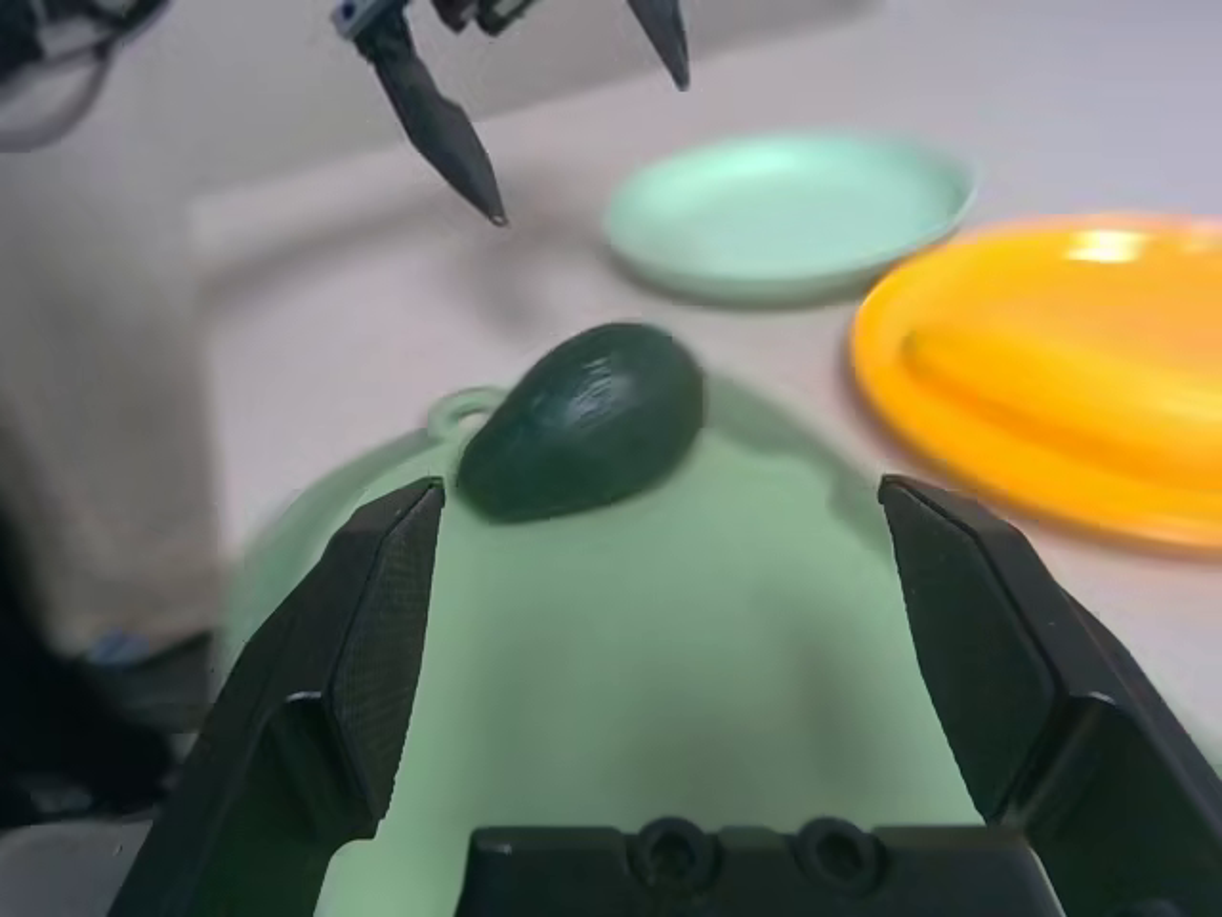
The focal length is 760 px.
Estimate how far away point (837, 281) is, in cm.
34.5
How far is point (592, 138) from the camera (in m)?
0.62
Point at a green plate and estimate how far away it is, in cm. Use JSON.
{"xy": [760, 220], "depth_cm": 43.3}
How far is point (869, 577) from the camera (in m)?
0.23
